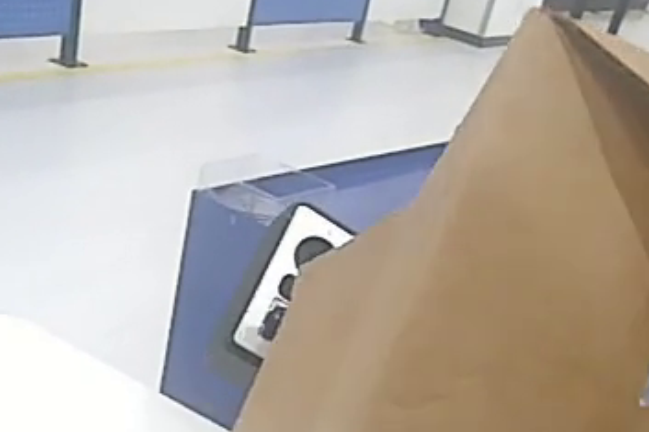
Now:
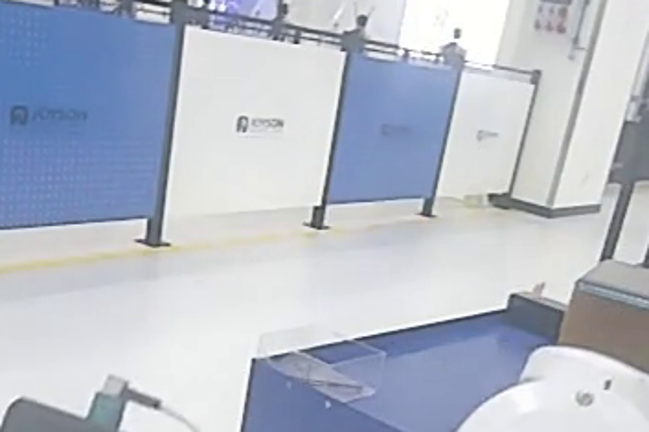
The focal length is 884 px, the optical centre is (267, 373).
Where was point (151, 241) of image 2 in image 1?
[66, 61]
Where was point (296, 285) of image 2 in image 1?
[224, 112]
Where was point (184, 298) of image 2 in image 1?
[105, 124]
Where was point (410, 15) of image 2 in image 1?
out of view
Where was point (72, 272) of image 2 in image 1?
out of view
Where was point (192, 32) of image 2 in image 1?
out of view
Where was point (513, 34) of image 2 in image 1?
out of view
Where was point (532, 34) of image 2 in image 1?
out of view
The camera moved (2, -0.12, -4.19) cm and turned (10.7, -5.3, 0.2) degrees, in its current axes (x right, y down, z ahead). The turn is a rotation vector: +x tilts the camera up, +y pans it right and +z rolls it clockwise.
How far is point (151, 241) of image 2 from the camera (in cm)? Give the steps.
Match in image 1: (66, 61)
Lens distortion: small
With the camera's turn undone = (66, 61) rotated by (-10.7, 5.3, -0.2) degrees = (157, 241)
Parallax in x = 157 - 151 = 6 px, too small to triangulate
Estimated depth: about 441.8 cm
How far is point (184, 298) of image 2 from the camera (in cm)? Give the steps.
Match in image 1: (105, 124)
Lens distortion: small
With the camera's turn undone = (105, 124) rotated by (-10.7, 5.3, -0.2) degrees = (192, 298)
Parallax in x = 192 - 184 = 8 px, too small to triangulate
Estimated depth: about 376.2 cm
